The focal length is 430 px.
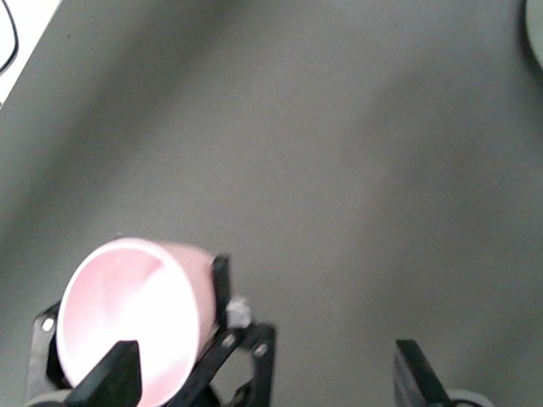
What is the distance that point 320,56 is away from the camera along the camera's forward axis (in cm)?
57.5

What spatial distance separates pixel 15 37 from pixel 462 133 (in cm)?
64.2

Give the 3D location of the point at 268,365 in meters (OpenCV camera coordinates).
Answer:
(-0.002, 0.097, 0.258)

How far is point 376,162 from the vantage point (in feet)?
1.96

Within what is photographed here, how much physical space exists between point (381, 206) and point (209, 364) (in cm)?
42.0

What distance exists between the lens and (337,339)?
66.3 centimetres

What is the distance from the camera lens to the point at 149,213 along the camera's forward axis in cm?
65.2

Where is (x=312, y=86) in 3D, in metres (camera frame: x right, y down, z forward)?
(0.056, -0.159, 0.584)

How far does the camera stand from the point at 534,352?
0.63m

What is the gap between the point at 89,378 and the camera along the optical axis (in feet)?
0.42

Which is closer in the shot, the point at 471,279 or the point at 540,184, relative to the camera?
the point at 540,184

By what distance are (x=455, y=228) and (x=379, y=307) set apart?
16.2 centimetres

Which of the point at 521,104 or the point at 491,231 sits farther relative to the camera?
the point at 491,231

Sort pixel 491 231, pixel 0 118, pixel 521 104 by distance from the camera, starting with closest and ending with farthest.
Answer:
pixel 521 104, pixel 491 231, pixel 0 118

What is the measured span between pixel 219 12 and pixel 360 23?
189 mm

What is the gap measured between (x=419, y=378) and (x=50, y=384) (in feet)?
0.71

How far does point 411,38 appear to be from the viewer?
0.56 meters

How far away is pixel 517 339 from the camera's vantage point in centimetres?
63.1

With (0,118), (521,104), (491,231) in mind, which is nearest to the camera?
(521,104)

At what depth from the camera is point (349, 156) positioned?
1.968 ft

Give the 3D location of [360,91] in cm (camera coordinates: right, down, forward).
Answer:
(12.1, -15.1, 57.9)

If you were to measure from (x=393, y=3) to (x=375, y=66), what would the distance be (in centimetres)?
8.0
